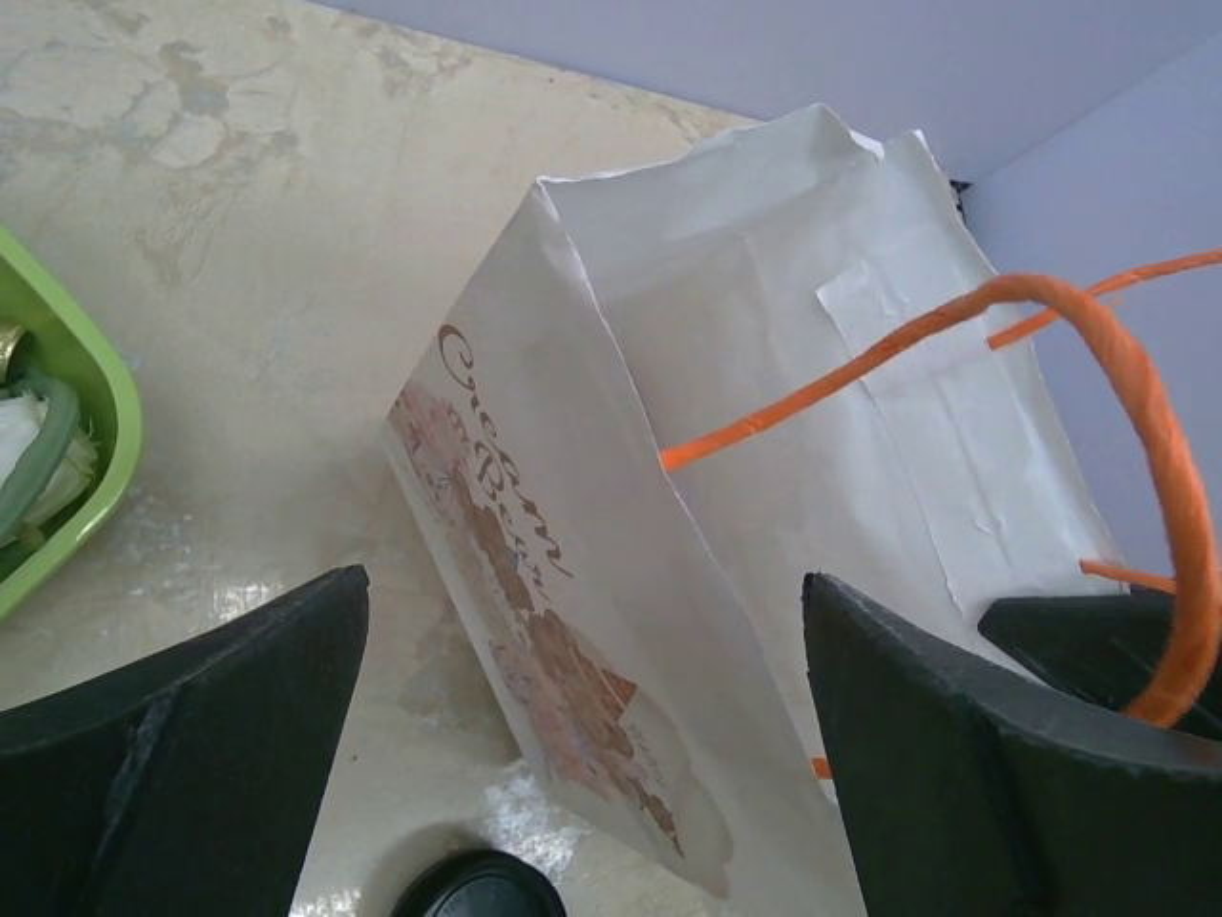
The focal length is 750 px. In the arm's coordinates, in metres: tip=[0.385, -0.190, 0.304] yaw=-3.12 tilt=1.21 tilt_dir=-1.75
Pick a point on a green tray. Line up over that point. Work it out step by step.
Green tray: at (69, 348)
Going straight down, the gripper lands at: (342, 662)
Gap right in the image: about -0.133 m
Gap up in the image: about 0.118 m
Image right, in the arm's axes = (cos(yaw), sin(yaw)) = (cos(-3.12), sin(-3.12)) = (-1.000, -0.022)
Image up, in the arm's axes = (-sin(yaw), cos(yaw)) = (0.022, -1.000)
Move = gap right * image right + gap up * image up = -0.133 * (-1.000, -0.022) + 0.118 * (0.022, -1.000) = (0.136, -0.115) m
Target = tip + move = (0.385, -0.190) + (0.136, -0.115) = (0.521, -0.305) m
Distance to move = sqrt(0.136^2 + (-0.115)^2) = 0.178 m
Lined up already (within 0.02 m)? 0.178 >= 0.02, so no
